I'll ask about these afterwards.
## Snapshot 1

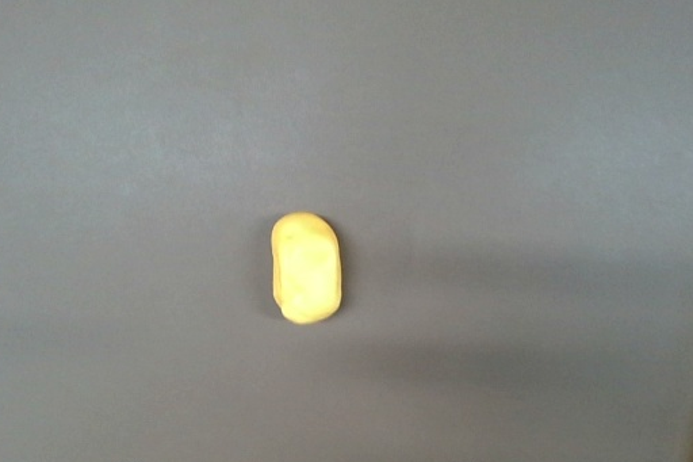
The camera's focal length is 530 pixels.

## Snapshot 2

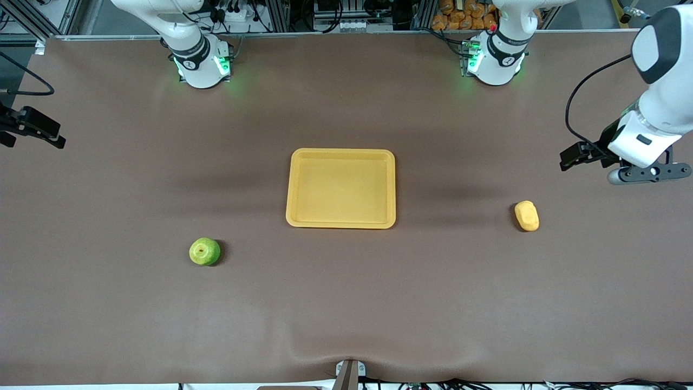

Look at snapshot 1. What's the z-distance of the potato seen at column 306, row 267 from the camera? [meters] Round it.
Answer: around 0.39 m
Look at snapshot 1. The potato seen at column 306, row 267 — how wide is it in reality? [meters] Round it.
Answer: around 0.05 m
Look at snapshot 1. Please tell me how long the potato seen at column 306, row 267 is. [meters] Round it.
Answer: around 0.09 m
